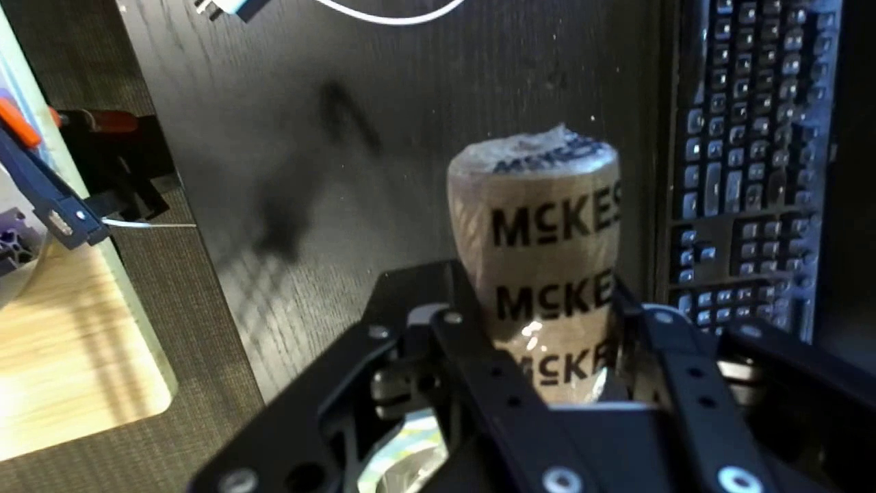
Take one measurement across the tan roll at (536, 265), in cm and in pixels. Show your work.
Actual span ≈ 3.9 cm
Edges: (467, 270), (615, 261)
Apparent span = √((615 − 467)² + (270 − 261)²) = 148 px
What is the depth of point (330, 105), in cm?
39.8
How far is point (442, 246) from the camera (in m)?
0.450
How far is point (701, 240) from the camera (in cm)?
46.0
